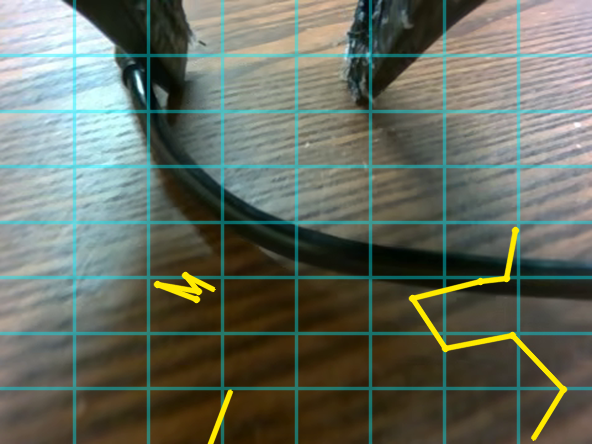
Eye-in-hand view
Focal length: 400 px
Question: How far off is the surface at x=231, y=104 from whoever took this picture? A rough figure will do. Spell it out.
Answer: nine centimetres

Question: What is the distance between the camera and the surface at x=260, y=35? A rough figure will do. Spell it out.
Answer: twelve centimetres

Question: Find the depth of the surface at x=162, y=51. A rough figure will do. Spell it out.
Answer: seven centimetres

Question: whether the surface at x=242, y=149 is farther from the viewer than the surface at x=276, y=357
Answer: yes

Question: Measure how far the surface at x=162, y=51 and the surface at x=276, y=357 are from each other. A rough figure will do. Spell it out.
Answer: six centimetres

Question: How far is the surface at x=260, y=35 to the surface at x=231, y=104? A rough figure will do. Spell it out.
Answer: four centimetres

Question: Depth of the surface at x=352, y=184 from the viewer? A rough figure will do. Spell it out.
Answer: eight centimetres

